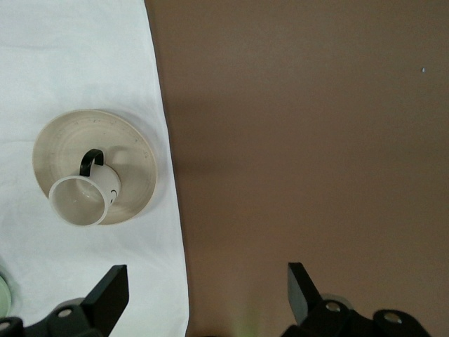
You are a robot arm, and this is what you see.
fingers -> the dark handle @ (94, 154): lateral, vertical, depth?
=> Roughly 20.9 centimeters left, 5.2 centimeters up and 30.3 centimeters forward.
